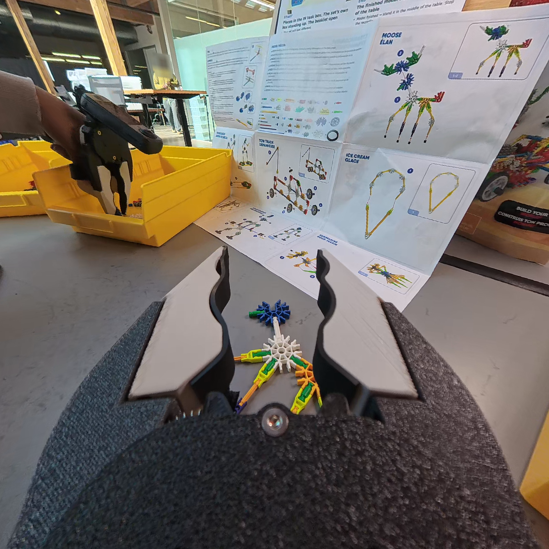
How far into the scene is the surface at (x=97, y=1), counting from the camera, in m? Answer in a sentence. From where the picture was taken, the surface at (x=97, y=1) is about 3.642 meters away.
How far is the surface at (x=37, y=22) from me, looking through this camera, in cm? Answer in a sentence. In this image, the depth of the surface at (x=37, y=22) is roughly 486.8 centimeters.
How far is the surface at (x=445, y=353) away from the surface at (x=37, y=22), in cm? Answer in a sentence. The distance from the surface at (x=445, y=353) to the surface at (x=37, y=22) is 881.6 centimeters.
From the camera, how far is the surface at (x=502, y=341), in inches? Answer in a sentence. The distance from the camera to the surface at (x=502, y=341) is 9.1 inches.
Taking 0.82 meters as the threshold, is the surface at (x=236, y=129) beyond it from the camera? no
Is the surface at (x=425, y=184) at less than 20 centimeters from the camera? no
